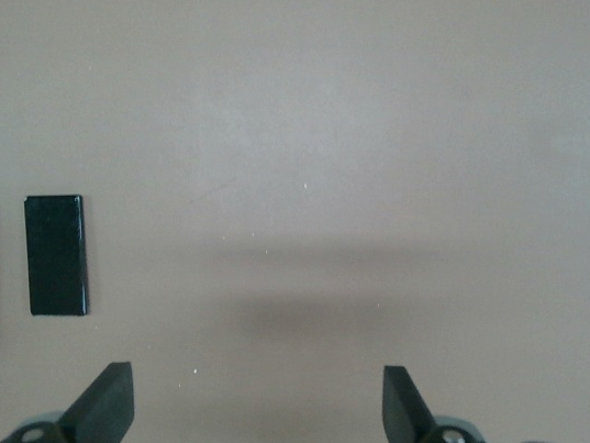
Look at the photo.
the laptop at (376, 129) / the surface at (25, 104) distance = laptop not found
the surface at (342, 184) camera range = 0.54 m
phone (x, y) = (54, 256)
